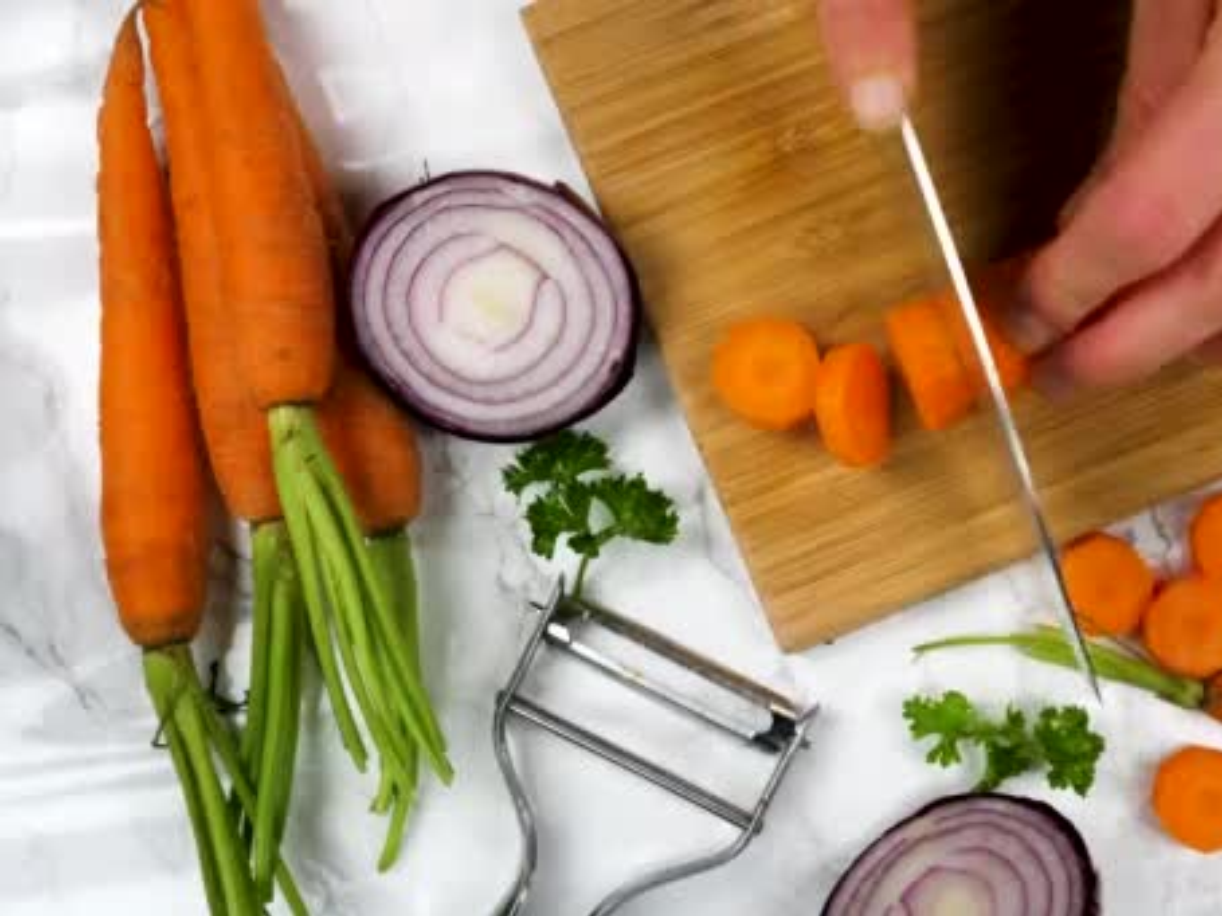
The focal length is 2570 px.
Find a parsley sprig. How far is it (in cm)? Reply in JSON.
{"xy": [1008, 740], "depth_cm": 75.3}
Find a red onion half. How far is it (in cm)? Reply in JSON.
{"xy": [492, 304], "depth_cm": 72.7}
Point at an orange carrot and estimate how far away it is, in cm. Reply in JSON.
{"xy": [146, 380], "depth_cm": 74.4}
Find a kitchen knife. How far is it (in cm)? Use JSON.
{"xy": [1000, 396], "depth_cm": 64.5}
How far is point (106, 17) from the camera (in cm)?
76.5
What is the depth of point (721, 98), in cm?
72.8
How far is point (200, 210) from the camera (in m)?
0.734
